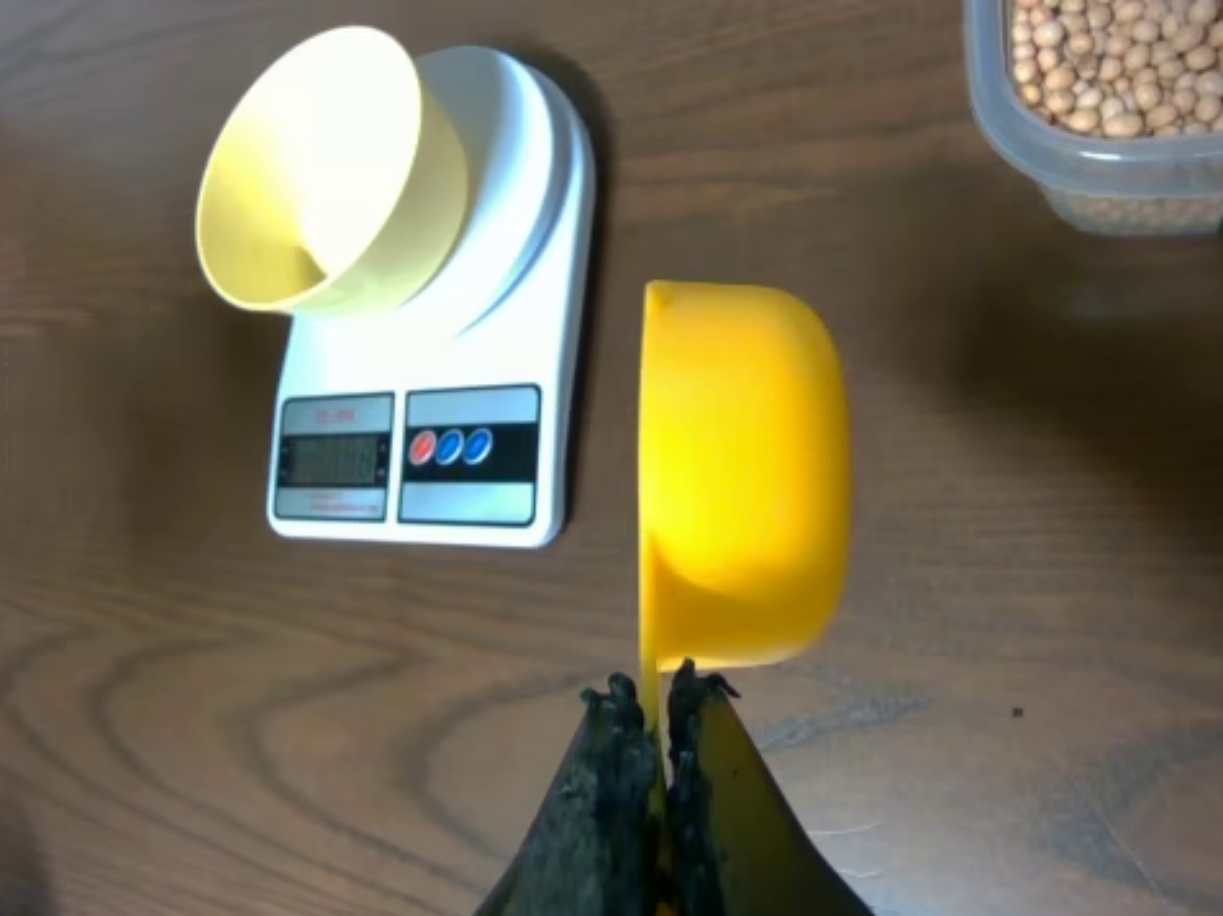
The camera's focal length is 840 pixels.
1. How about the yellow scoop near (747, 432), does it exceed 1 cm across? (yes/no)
yes
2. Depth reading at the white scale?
34.7 cm
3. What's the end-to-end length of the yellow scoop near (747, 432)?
4.9 cm
